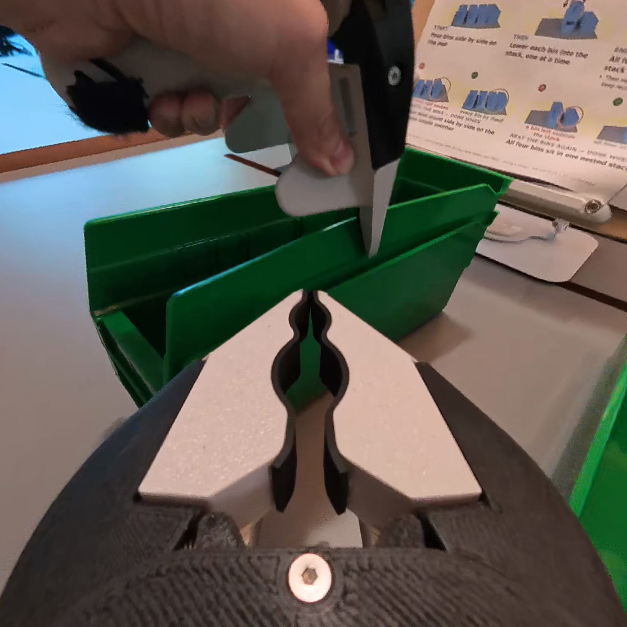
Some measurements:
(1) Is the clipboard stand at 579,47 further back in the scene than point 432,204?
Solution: Yes.
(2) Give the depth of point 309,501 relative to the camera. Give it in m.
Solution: 0.217 metres.
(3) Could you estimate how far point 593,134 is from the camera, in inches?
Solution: 13.1 inches.
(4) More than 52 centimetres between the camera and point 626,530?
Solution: No.
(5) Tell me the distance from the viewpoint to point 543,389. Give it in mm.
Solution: 295 millimetres.
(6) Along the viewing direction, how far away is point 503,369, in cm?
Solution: 31.0 centimetres.
